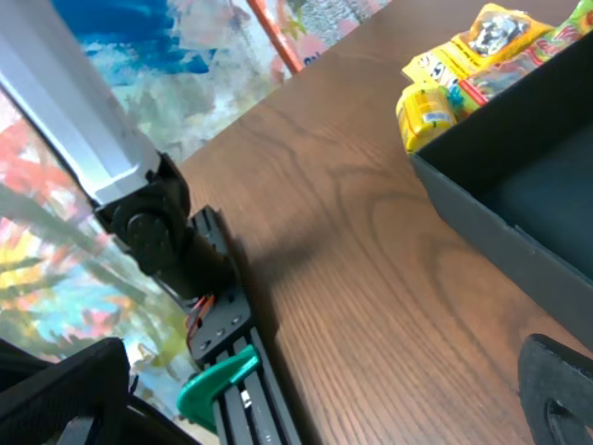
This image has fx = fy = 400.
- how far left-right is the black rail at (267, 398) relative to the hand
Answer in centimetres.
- left: 3.9cm
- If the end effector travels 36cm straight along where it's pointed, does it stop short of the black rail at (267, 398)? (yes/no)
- no
